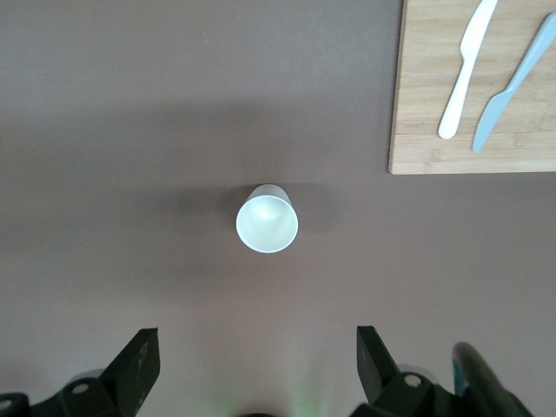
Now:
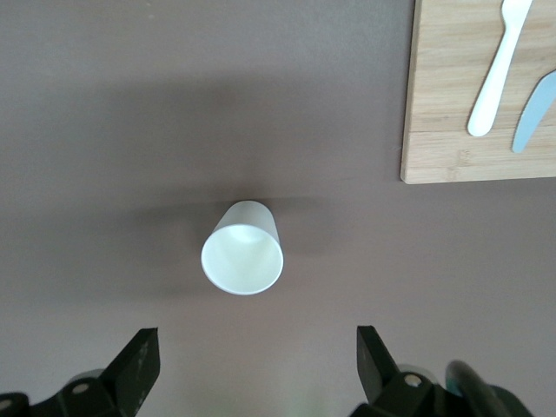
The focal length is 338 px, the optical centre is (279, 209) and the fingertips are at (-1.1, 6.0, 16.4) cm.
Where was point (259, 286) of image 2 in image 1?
[277, 246]
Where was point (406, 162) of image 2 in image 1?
[392, 157]
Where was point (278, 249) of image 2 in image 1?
[294, 217]
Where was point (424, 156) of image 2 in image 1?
[406, 153]
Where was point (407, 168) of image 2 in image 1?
[393, 161]
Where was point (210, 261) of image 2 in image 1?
[242, 226]
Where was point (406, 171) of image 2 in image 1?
[392, 164]
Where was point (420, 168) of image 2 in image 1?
[403, 162]
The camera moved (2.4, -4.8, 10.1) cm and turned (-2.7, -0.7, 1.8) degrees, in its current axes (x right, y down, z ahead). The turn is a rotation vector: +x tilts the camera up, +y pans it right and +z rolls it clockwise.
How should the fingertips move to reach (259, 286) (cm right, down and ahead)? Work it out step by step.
Same point in image 1: (277, 246)
Lens distortion: small
Without the rotation = (277, 246) rotated by (2.7, 0.7, -1.8) degrees = (282, 230)
Disparity in y = 230 - 286 = -56 px
Pixels from centre = 230 - 209 = 21 px
Depth = (focal length * move down - pixels from centre * move ahead) / disparity = (338 * (-4.8) - 21 * 10.1) / (-56) = (-1622.4 - 212.1) / (-56) = -1834.5 / (-56) = 32.8 cm
Right of the camera = (x - centre x) * depth / focal length = (259 - 279) * 32.8 / 338 = -1.9 cm
Down from the camera = (y - centre y) * depth / focal length = (286 - 209) * 32.8 / 338 = 7.5 cm
Offset = (right, down, depth) - fingertips = (-1.9, 7.5, 32.8) - (-1.1, 6.0, 16.4) = (-0.8, 1.5, 16.4) cm
Would the fingertips close on that exact spot? no
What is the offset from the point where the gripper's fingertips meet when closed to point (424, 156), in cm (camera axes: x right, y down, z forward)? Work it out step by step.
Same point in image 1: (406, 153)
Lens distortion: small
Without the rotation = (406, 153) rotated by (2.7, 0.7, -1.8) degrees = (410, 132)
Disparity in y = 132 - 156 = -24 px
Pixels from centre = 132 - 209 = -77 px
Depth = (focal length * move down - pixels from centre * move ahead) / disparity = (338 * (-4.8) - (-77) * 10.1) / (-24) = (-1622.4 - (-777.7)) / (-24) = -844.7 / (-24) = 35.2 cm
Right of the camera = (x - centre x) * depth / focal length = (424 - 279) * 35.2 / 338 = 15.1 cm
Down from the camera = (y - centre y) * depth / focal length = (156 - 209) * 35.2 / 338 = -5.5 cm
Offset = (right, down, depth) - fingertips = (15.1, -5.5, 35.2) - (-1.1, 6.0, 16.4) = (16.2, -11.5, 18.8) cm
Would the fingertips close on that exact spot? no
